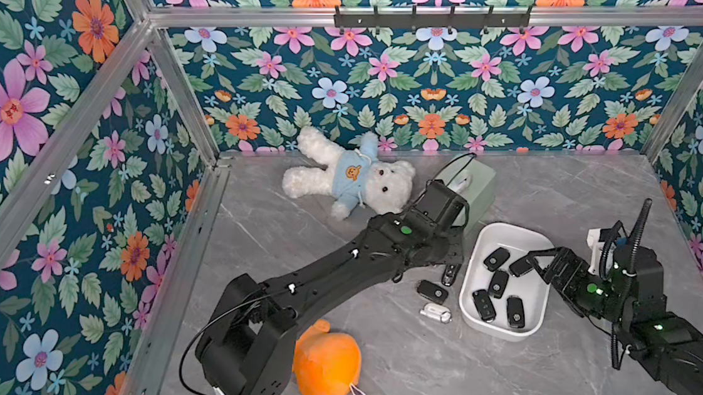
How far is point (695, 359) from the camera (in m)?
0.558
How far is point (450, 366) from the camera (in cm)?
87.9
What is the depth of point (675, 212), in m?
1.158
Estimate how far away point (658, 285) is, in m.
0.631
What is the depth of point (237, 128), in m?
1.200
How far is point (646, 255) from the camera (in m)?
0.652
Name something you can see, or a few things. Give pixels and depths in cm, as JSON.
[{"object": "black key near box", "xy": [485, 302], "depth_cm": 94.1}, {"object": "white key fob with tag", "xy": [432, 310], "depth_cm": 93.7}]
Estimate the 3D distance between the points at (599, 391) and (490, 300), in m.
0.255
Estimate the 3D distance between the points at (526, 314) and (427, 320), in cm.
20.3
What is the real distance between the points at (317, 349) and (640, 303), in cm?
52.3
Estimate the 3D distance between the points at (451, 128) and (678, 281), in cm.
63.2
